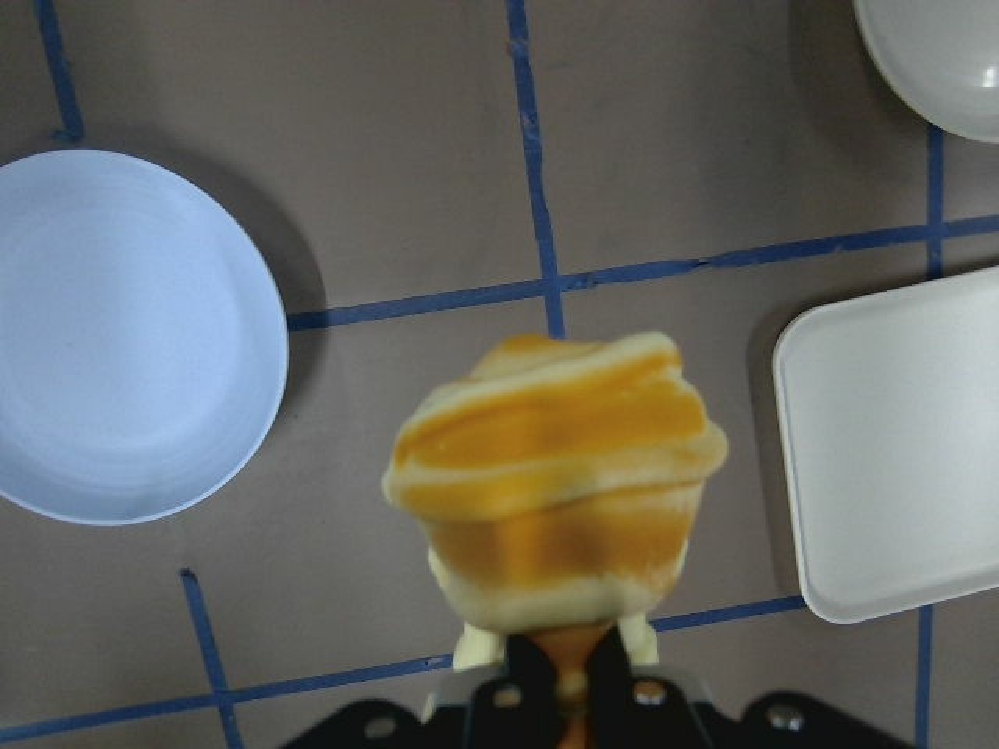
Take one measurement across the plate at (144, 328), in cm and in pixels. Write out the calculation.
True size ≈ 20.1 cm
Edge pixels: (144, 161), (144, 520)
Size in the image = 520 - 161 = 359 px
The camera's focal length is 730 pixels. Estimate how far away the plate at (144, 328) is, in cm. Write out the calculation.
Depth = focal length · true size / size in the image = 730 · 20.1 / 359 = 40.9 cm
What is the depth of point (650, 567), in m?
0.126
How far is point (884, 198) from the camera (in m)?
0.435
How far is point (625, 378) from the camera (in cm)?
12.7
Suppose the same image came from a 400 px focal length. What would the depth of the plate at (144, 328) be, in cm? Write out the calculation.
Depth = focal length · true size / size in the image = 400 · 20.1 / 359 = 22.4 cm
